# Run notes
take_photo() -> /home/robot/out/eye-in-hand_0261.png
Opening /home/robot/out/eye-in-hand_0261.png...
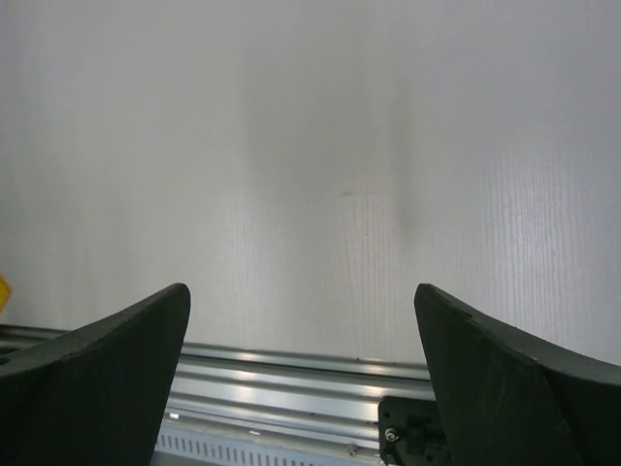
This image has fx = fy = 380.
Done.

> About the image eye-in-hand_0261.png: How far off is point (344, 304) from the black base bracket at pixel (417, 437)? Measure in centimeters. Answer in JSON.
{"estimate_cm": 15.2}
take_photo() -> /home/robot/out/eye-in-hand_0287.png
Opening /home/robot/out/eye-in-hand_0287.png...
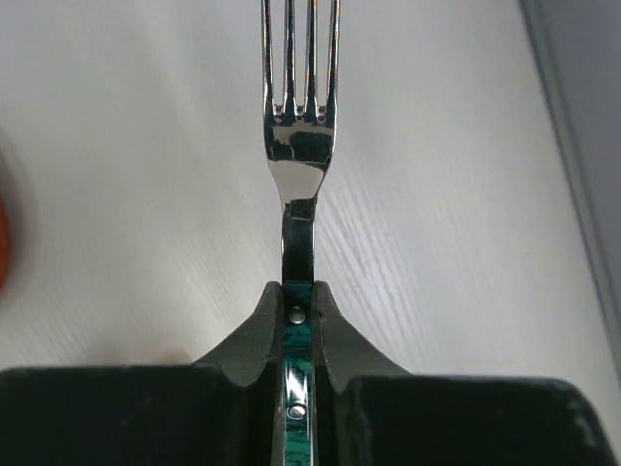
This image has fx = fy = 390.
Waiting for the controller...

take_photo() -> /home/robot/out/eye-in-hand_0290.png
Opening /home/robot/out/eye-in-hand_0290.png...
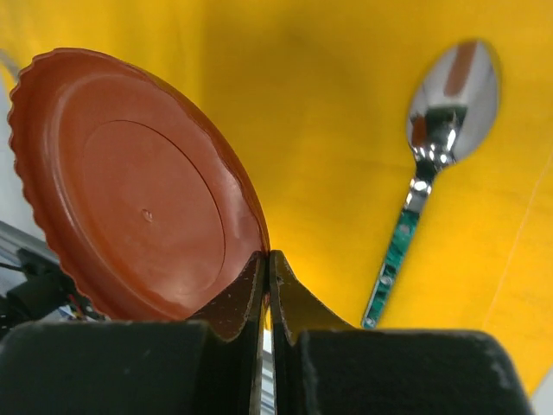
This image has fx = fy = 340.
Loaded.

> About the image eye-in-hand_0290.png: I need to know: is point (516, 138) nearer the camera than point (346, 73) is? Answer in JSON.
{"estimate": true}
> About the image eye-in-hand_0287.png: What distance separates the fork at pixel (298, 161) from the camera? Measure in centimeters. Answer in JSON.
{"estimate_cm": 12.0}
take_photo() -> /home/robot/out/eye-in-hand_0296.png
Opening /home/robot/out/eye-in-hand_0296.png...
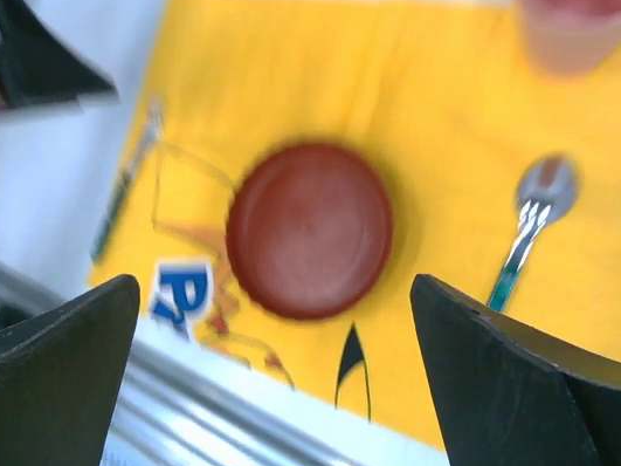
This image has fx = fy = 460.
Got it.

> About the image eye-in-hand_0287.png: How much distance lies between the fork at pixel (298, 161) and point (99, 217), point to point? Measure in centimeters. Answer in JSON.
{"estimate_cm": 16.9}
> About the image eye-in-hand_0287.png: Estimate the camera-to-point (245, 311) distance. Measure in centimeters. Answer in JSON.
{"estimate_cm": 26.0}
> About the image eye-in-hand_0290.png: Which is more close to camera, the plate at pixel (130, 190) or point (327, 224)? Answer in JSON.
{"estimate": "plate at pixel (130, 190)"}
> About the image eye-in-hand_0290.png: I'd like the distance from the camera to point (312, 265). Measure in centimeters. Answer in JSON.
{"estimate_cm": 27.9}
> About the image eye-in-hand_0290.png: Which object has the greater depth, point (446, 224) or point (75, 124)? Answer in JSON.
{"estimate": "point (446, 224)"}
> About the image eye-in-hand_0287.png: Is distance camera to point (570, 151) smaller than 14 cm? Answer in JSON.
{"estimate": false}
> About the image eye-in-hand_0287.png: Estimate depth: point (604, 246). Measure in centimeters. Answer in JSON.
{"estimate_cm": 29.8}
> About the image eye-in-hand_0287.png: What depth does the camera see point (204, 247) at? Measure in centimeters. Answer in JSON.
{"estimate_cm": 24.8}
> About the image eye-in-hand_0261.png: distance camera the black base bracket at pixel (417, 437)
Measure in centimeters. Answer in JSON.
{"estimate_cm": 38.1}
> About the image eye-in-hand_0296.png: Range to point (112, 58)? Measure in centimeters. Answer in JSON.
{"estimate_cm": 56.6}
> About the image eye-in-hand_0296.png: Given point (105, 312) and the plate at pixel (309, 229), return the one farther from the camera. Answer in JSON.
{"estimate": "plate at pixel (309, 229)"}
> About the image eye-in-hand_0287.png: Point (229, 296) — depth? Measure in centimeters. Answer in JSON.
{"estimate_cm": 25.6}
